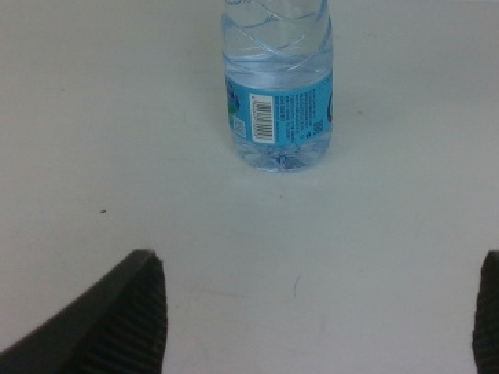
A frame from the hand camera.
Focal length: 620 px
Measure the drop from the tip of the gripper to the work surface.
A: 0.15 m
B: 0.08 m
A: 0.15 m
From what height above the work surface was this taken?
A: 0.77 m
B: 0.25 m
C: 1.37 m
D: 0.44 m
B: 0.25 m
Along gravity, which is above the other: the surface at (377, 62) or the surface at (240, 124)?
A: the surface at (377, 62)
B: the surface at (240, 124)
B: the surface at (240, 124)
